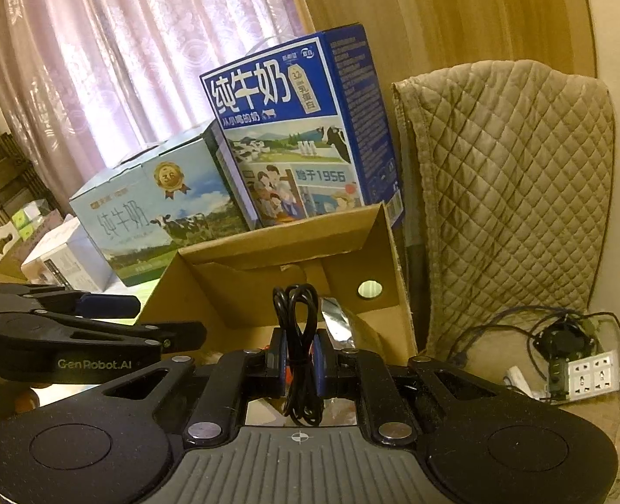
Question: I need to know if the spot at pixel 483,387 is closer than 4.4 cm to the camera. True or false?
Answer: false

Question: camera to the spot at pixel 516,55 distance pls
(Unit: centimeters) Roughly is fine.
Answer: approx. 37 cm

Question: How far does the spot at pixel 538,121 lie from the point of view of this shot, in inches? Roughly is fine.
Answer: approx. 15 in

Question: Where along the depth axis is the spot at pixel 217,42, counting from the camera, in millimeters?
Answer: approx. 1094 mm

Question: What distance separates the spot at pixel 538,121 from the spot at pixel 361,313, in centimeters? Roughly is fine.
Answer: approx. 41 cm

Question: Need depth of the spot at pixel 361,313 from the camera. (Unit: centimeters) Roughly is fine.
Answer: approx. 35 cm

